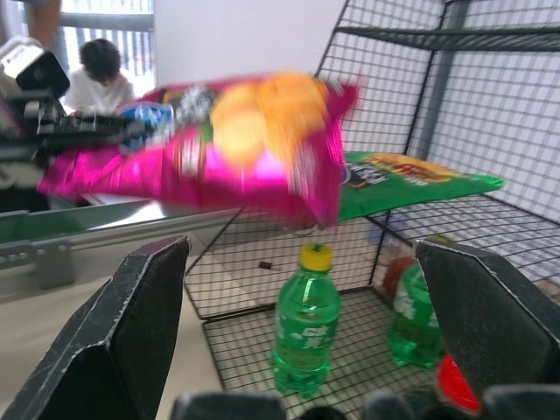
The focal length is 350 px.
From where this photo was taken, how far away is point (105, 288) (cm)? 6.8 centimeters
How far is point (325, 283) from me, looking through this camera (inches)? 12.6 inches
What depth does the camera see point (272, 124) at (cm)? 20.5 centimeters
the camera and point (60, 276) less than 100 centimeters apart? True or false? true
